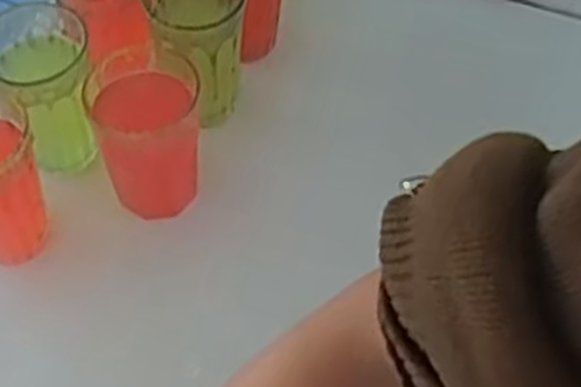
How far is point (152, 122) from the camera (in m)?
0.637
